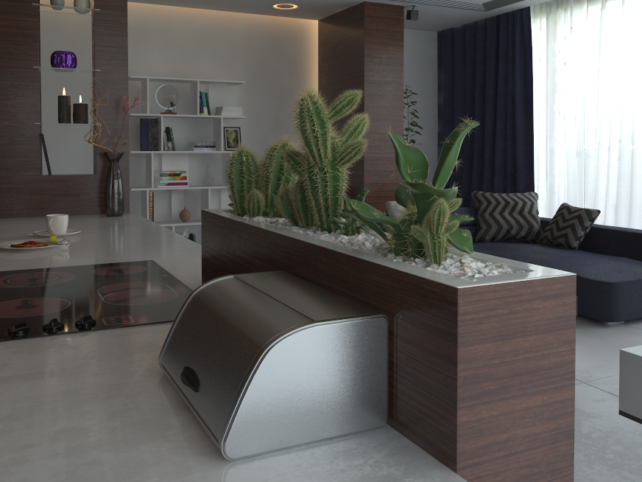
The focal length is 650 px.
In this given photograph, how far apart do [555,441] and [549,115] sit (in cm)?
602

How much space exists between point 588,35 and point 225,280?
5.77 meters

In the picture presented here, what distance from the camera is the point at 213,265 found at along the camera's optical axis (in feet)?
5.11

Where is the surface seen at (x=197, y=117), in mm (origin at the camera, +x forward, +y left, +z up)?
(6522, 1253, 1250)

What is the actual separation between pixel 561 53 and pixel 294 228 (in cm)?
573

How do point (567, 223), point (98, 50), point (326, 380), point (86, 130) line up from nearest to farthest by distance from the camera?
point (326, 380) → point (98, 50) → point (567, 223) → point (86, 130)

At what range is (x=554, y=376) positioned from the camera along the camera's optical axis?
0.79 metres

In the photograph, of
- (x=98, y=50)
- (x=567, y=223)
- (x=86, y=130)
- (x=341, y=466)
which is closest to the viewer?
(x=341, y=466)

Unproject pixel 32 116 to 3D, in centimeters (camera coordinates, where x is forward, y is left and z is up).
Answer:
(337, 151, 65)

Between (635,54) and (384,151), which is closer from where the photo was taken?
(635,54)

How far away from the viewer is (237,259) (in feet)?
4.56

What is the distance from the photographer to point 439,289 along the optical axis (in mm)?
739

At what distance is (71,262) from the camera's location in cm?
206

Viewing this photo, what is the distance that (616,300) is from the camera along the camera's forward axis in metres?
4.11

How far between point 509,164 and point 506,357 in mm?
6368

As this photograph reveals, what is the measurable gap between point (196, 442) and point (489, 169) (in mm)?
6640

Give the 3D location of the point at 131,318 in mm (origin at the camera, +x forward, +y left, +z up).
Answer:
(1374, 392, -159)

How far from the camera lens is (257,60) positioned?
6.90 metres

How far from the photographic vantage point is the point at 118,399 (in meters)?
0.95

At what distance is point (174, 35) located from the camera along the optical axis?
649cm

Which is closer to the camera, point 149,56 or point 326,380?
point 326,380

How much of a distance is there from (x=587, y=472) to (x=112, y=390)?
6.29 feet

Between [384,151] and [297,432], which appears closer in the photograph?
[297,432]
